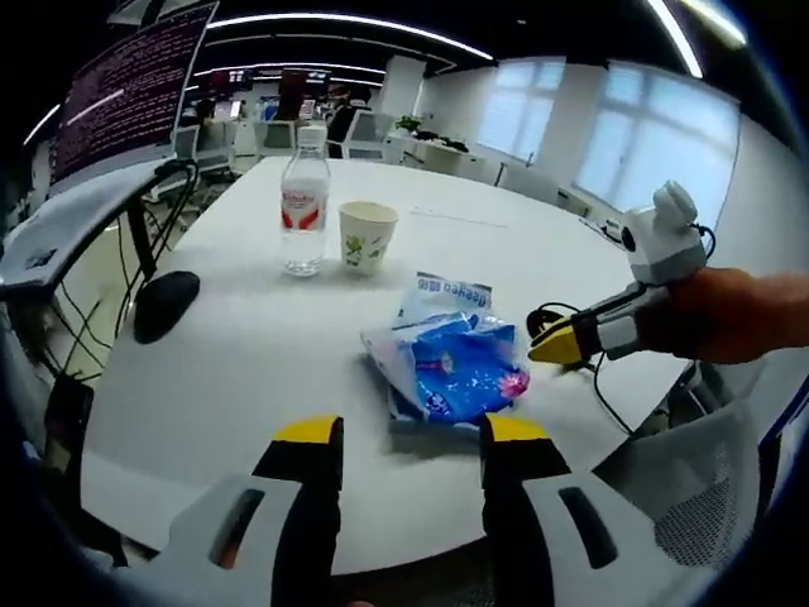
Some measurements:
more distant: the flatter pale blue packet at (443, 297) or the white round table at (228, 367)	the flatter pale blue packet
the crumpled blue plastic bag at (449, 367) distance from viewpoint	20.9 cm
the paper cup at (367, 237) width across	6.1 cm
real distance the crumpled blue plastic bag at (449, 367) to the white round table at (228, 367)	19.0 cm
